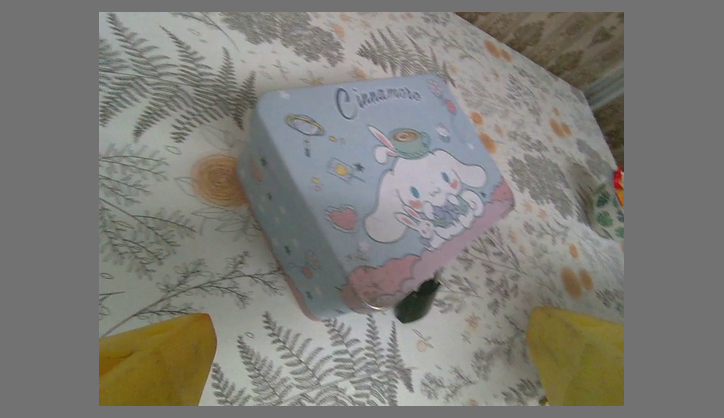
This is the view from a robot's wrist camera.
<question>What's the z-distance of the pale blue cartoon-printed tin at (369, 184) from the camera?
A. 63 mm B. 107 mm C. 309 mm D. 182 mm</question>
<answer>D</answer>
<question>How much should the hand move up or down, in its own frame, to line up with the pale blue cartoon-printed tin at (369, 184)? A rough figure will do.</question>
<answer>5 mm up</answer>
